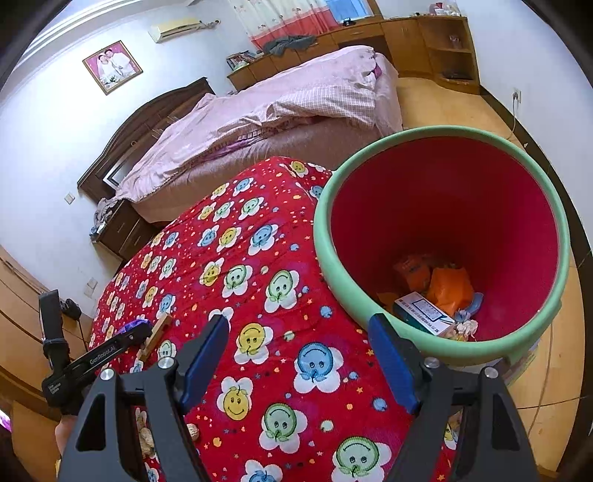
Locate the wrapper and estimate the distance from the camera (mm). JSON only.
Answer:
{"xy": [453, 290], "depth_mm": 284}

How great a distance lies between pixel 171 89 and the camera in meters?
1.85

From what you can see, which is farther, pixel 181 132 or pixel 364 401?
pixel 181 132

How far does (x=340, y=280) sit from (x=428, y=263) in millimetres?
257

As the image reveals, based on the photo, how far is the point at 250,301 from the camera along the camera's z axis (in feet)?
0.66

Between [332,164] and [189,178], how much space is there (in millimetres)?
729

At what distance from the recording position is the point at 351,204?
228mm

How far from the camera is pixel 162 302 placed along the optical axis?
0.27 metres

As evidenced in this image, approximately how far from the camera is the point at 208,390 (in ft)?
0.54

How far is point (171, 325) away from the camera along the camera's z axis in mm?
232

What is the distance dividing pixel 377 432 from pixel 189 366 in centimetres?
11.2

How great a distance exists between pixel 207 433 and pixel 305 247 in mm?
189

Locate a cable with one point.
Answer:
(543, 389)

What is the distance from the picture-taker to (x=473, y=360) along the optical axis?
9.6 centimetres

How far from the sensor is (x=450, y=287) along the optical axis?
288 mm

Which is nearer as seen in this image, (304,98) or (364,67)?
(304,98)

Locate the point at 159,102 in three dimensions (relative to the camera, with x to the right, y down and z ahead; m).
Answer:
(-1.533, -1.734, 1.742)

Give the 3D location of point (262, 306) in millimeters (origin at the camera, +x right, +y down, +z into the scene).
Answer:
(-30, 42, 192)

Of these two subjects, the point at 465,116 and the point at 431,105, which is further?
the point at 431,105
